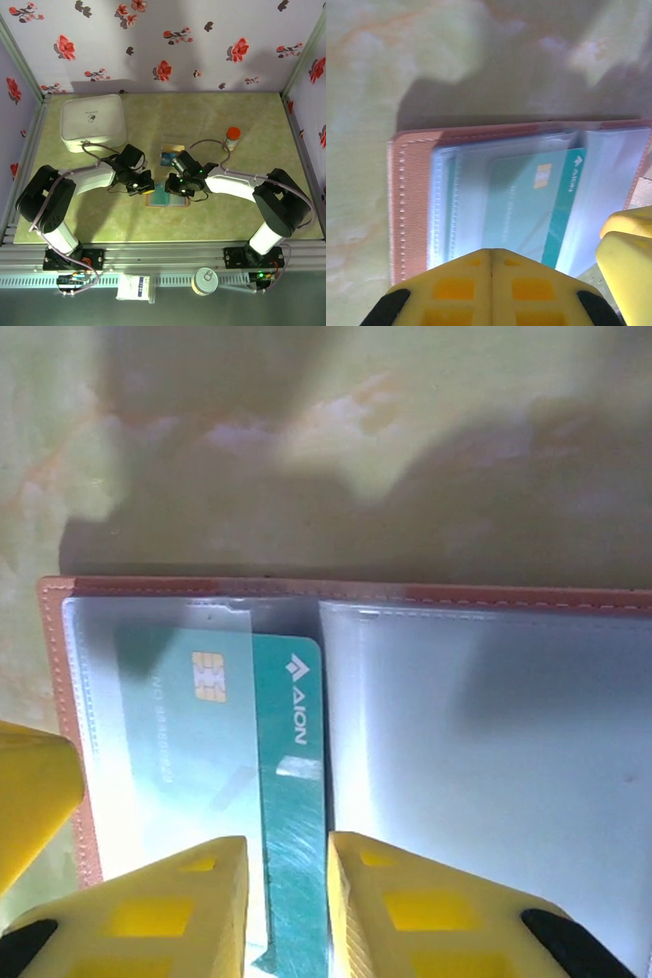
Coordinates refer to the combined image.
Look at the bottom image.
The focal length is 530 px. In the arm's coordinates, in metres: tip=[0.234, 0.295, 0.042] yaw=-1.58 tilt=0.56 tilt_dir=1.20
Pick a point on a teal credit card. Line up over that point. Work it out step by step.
Teal credit card: pixel (180, 721)
Spot straight below the gripper: (334, 809)
Error right in the image ≈ -0.039 m
Error up in the image ≈ 0.013 m
Image right, in the arm's axes = (cos(yaw), sin(yaw)) = (cos(-1.58), sin(-1.58)) = (-0.009, -1.000)
Image up, in the arm's axes = (-sin(yaw), cos(yaw)) = (1.000, -0.009)
Move = error right · image right + error up · image up = -0.039 · (-0.009, -1.000) + 0.013 · (1.000, -0.009) = (0.013, 0.039) m
New position = tip + move = (0.234, 0.295) + (0.013, 0.039) = (0.247, 0.334) m
Length of the move = √(0.013² + 0.039²) = 0.041 m
Already lined up (within 0.02 m)? 0.041 ≥ 0.02, so no
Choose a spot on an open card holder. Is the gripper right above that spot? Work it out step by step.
Open card holder: pixel (383, 595)
Spot straight below the gripper: (334, 809)
Error right in the image ≈ 0.007 m
Error up in the image ≈ 0.044 m
Image right, in the arm's axes = (cos(yaw), sin(yaw)) = (cos(-1.58), sin(-1.58)) = (-0.009, -1.000)
Image up, in the arm's axes = (-sin(yaw), cos(yaw)) = (1.000, -0.009)
Move = error right · image right + error up · image up = 0.007 · (-0.009, -1.000) + 0.044 · (1.000, -0.009) = (0.044, -0.007) m
New position = tip + move = (0.234, 0.295) + (0.044, -0.007) = (0.278, 0.288) m
Length of the move = √(0.044² + (-0.007)²) = 0.045 m
Lined up (within 0.02 m)? 0.045 ≥ 0.02, so no
